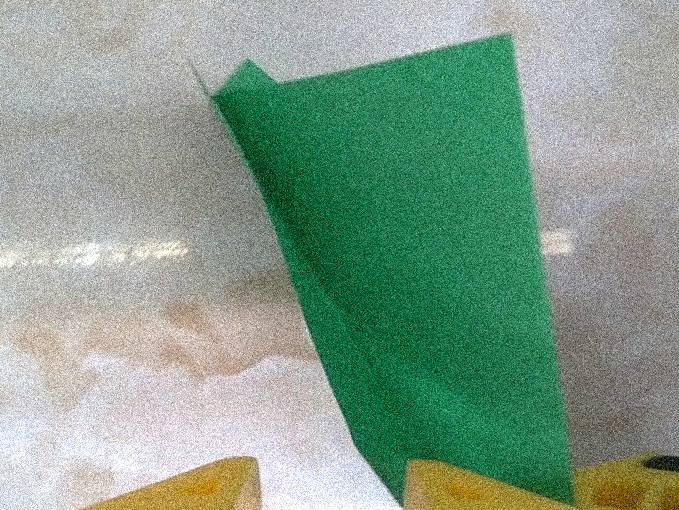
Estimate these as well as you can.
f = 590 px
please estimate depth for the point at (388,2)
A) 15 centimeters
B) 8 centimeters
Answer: A) 15 centimeters
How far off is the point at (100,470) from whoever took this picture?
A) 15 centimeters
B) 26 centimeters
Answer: A) 15 centimeters
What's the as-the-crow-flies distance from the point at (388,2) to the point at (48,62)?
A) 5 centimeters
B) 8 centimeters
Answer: B) 8 centimeters
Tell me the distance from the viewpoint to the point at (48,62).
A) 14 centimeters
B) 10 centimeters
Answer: A) 14 centimeters
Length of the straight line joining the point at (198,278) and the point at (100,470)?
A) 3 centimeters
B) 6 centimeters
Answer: B) 6 centimeters
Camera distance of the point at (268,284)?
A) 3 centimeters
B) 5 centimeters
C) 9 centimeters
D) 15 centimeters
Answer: D) 15 centimeters
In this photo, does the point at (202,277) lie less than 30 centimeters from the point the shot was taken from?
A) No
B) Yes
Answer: B) Yes
